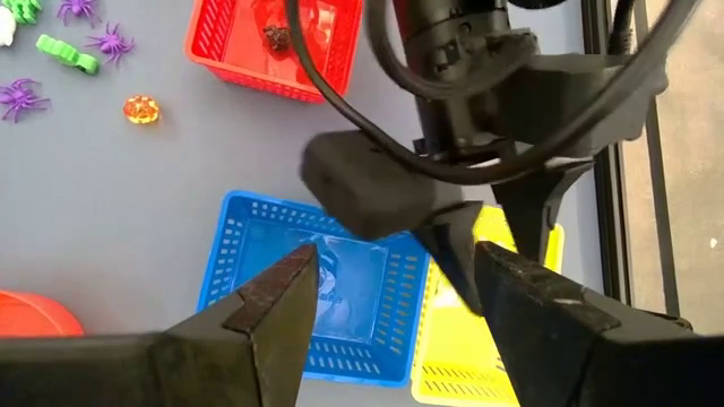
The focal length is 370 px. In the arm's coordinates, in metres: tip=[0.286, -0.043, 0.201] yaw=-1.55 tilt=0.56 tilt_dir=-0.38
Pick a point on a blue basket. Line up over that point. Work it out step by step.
Blue basket: pixel (328, 282)
Spot straight below the gripper: (314, 260)
Gap right in the image ≈ 0.013 m
Gap up in the image ≈ -0.018 m
Image right, in the arm's axes = (cos(yaw), sin(yaw)) = (cos(-1.55), sin(-1.55)) = (0.021, -1.000)
Image up, in the arm's axes = (-sin(yaw), cos(yaw)) = (1.000, 0.021)
Move = gap right × image right + gap up × image up = 0.013 × (0.021, -1.000) + (-0.018) × (1.000, 0.021) = (-0.018, -0.013) m
Target = tip + move = (0.286, -0.043) + (-0.018, -0.013) = (0.268, -0.056) m
Distance to move = √((-0.018)² + (-0.013)²) = 0.022 m
Already lined up (within 0.02 m)? 0.022 ≥ 0.02, so no
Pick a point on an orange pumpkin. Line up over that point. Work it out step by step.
Orange pumpkin: pixel (140, 110)
Spot straight below the gripper: (314, 260)
Gap right in the image ≈ -0.136 m
Gap up in the image ≈ 0.111 m
Image right, in the arm's axes = (cos(yaw), sin(yaw)) = (cos(-1.55), sin(-1.55)) = (0.021, -1.000)
Image up, in the arm's axes = (-sin(yaw), cos(yaw)) = (1.000, 0.021)
Move = gap right × image right + gap up × image up = -0.136 × (0.021, -1.000) + 0.111 × (1.000, 0.021) = (0.108, 0.138) m
Target = tip + move = (0.286, -0.043) + (0.108, 0.138) = (0.394, 0.095) m
Distance to move = √(0.108² + 0.138²) = 0.175 m
Already lined up (within 0.02 m)? 0.175 ≥ 0.02, so no
